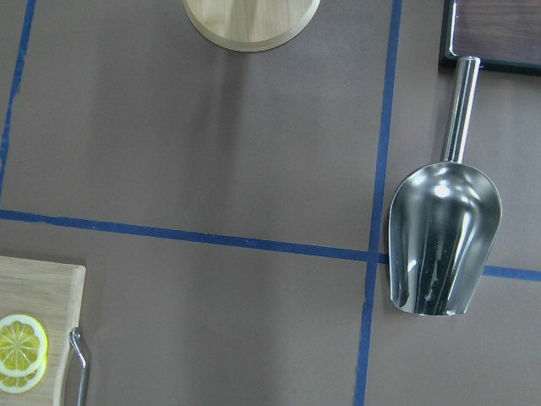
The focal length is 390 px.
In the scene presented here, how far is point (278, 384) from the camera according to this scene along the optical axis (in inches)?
15.17

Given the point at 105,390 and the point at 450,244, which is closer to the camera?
the point at 450,244

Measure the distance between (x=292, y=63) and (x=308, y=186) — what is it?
5.18 inches

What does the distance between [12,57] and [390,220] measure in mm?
441

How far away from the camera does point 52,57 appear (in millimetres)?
429

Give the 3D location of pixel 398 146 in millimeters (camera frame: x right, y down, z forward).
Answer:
(130, -56, 399)

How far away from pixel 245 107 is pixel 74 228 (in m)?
0.22

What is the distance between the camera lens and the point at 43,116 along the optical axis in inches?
16.67

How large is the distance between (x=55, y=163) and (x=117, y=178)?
71 mm

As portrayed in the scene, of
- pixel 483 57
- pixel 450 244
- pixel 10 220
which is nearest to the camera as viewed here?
pixel 450 244

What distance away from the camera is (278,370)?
0.39 m

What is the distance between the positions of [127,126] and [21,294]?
7.91 inches

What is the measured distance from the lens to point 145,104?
0.42 meters

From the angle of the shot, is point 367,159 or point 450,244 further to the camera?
point 367,159

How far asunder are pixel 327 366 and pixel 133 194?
263 mm

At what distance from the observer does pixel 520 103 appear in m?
0.40

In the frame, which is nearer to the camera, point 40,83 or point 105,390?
point 105,390

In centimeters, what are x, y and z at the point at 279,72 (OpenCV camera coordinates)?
(0.8, -13.7, 41.3)

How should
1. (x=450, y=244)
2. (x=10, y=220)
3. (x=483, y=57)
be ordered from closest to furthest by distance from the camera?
(x=450, y=244), (x=483, y=57), (x=10, y=220)

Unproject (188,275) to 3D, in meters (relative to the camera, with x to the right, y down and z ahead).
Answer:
(-0.085, 0.075, 0.400)

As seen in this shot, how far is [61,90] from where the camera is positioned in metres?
0.42

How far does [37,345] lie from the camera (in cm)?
37.8

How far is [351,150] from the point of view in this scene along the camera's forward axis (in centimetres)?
40.2
